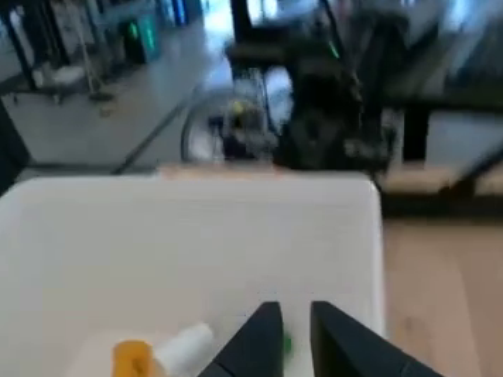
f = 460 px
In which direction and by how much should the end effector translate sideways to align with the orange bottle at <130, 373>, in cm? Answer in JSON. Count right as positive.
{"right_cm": -14.5}

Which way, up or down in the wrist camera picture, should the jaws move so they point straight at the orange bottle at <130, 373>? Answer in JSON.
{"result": "down"}

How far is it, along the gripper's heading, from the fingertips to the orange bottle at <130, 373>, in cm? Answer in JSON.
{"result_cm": 33.3}

